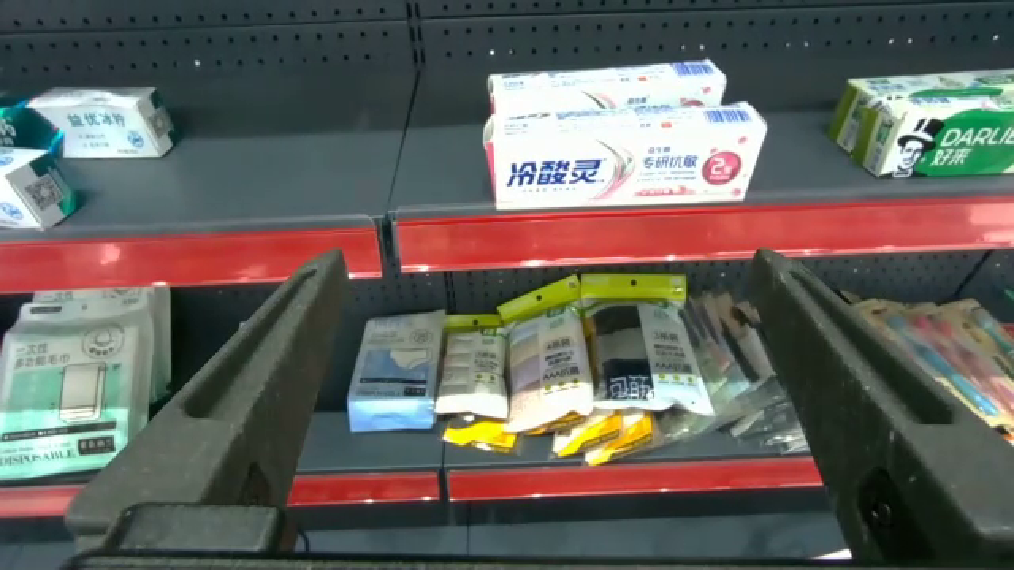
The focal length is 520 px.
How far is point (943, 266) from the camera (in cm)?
83.2
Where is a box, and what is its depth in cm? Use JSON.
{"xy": [642, 155], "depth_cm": 34.7}
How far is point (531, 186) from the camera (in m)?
0.358
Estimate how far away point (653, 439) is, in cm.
66.5
